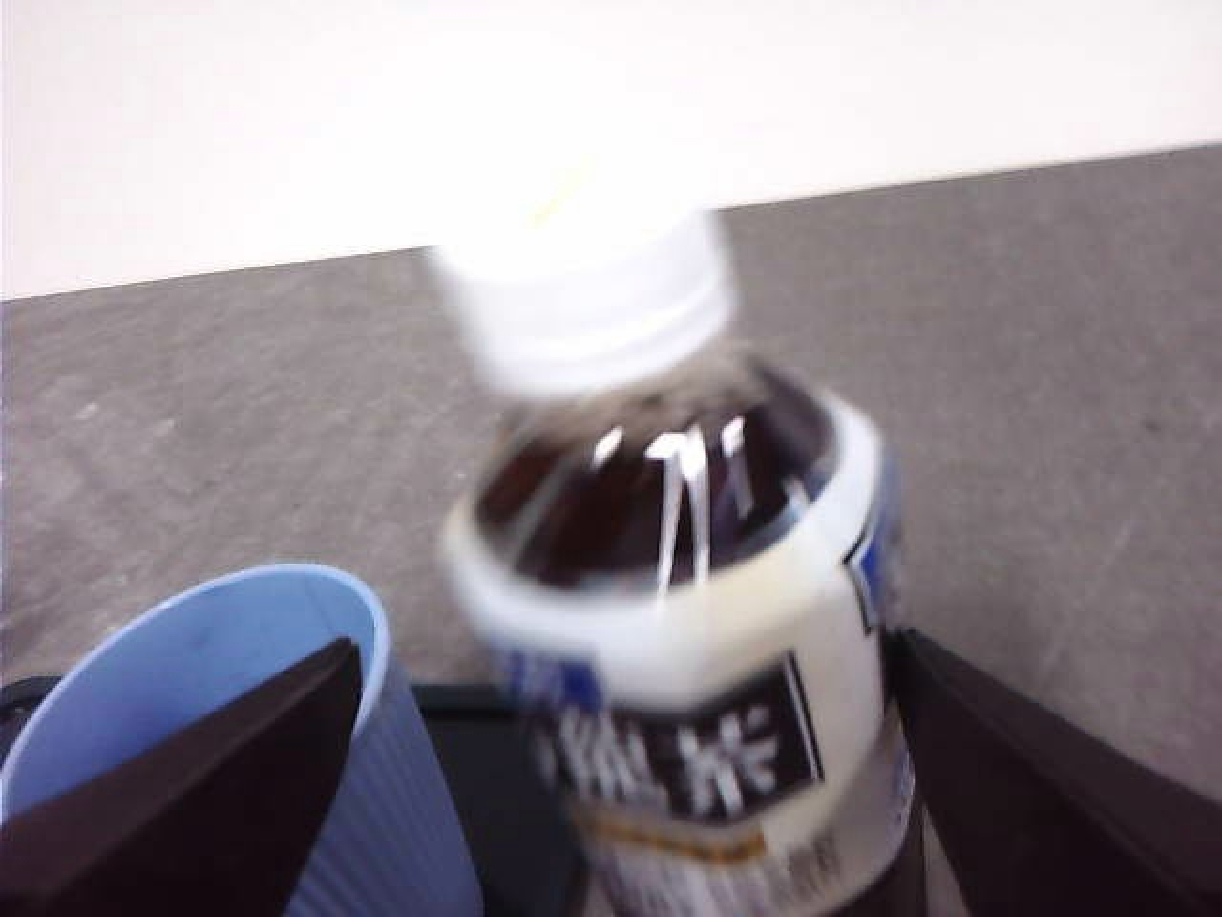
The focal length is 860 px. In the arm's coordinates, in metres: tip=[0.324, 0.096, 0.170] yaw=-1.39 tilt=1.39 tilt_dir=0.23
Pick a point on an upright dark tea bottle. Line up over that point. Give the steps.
Upright dark tea bottle: at (669, 575)
Going straight down, the gripper lands at: (632, 662)
Error right in the image ≈ 0.011 m
Error up in the image ≈ -0.016 m (as if seen from straight overhead; perspective puts the point's pixel above the landing spot)
Image right, in the arm's axes = (cos(yaw), sin(yaw)) = (cos(-1.39), sin(-1.39)) = (0.180, -0.984)
Image up, in the arm's axes = (-sin(yaw), cos(yaw)) = (0.984, 0.180)
Move = error right * image right + error up * image up = 0.011 * (0.180, -0.984) + (-0.016) * (0.984, 0.180) = (-0.014, -0.014) m
New position = tip + move = (0.324, 0.096) + (-0.014, -0.014) = (0.310, 0.082) m
Length of the move = sqrt((-0.014)^2 + (-0.014)^2) = 0.01980 m
Lined up already (within 0.02 m)? 0.01980 < 0.02, so yes
